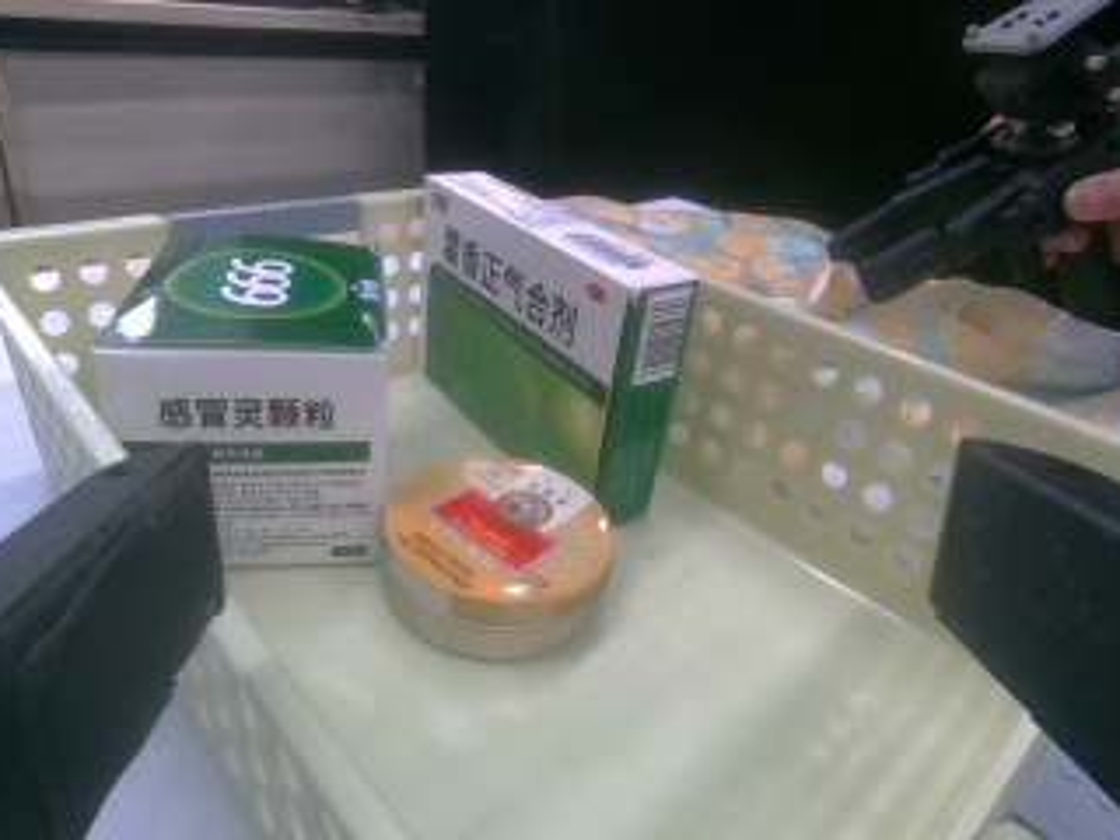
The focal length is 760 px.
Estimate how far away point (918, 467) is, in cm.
23.1
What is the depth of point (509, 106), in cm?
149.7
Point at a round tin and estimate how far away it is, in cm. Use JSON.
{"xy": [498, 526], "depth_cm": 23.0}
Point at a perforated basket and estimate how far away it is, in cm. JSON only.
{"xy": [775, 659], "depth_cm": 22.7}
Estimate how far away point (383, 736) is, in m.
0.19
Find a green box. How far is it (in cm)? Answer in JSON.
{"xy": [554, 306], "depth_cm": 25.8}
